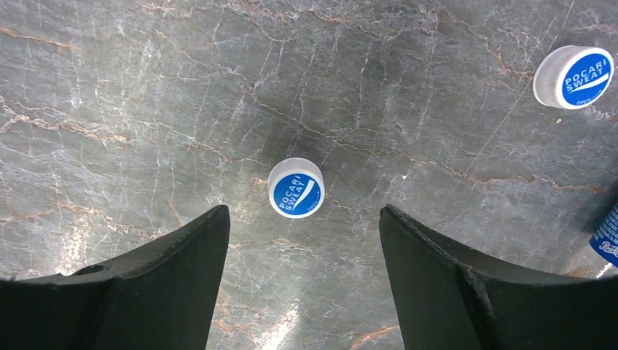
If I exchange the positions of the blue label at (x=296, y=189) and the white cap at (x=573, y=74), which way does the white cap at (x=573, y=74) travel in this photo, right or left?
[A] right
[B] left
Answer: B
Reading the photo row by row from the bottom, which of the white cap at (x=573, y=74) or the bottle at (x=593, y=262) would you reach first?
[A] the white cap
[B] the bottle
Answer: B
Suppose the image is a map with north at the bottom. Is the blue label at (x=296, y=189) north of the white cap at (x=573, y=74)?
[A] yes
[B] no
Answer: A
For someone facing the camera, would it be right to tell them the bottle at (x=593, y=262) is on their right compared to the blue label at (x=296, y=189)?
[A] yes
[B] no
Answer: B
For a person standing where the camera is and facing the same way, which hand, right or left, is nearer to the bottle at (x=593, y=262)?
[A] left
[B] right
Answer: B
